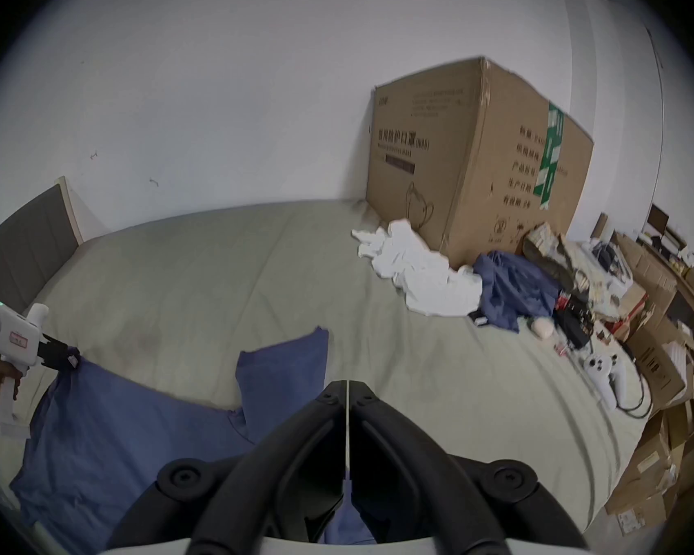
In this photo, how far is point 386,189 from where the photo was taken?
2.527ft

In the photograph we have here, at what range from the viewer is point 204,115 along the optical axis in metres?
0.64

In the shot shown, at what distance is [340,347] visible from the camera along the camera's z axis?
33.7 centimetres

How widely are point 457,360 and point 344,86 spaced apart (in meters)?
0.97

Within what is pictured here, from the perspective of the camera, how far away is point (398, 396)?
0.27 meters

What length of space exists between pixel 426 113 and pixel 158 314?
2.435ft

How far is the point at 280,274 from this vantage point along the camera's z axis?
483mm

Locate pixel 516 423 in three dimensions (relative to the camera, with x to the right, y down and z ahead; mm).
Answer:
(241, 203, 227)

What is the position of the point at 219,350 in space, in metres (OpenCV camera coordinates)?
(-0.195, 0.110, 0.309)

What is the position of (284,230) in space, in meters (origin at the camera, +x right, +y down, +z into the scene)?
(-0.186, -0.141, 0.666)

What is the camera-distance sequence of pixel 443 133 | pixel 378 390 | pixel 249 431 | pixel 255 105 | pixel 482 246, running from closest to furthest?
1. pixel 249 431
2. pixel 378 390
3. pixel 443 133
4. pixel 482 246
5. pixel 255 105

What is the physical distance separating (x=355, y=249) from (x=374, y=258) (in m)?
0.07

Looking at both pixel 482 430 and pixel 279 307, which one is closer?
pixel 482 430

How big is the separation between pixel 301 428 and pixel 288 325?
1.024 feet

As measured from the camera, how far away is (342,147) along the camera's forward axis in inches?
33.89

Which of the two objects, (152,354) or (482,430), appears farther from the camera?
(152,354)

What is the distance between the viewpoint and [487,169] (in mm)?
377

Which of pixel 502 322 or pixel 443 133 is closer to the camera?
pixel 502 322

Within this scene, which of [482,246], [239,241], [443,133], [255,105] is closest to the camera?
[443,133]

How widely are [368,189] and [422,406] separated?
0.88 metres

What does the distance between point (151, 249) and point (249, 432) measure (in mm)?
671

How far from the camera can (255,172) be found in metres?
0.84

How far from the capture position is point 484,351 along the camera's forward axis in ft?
1.11
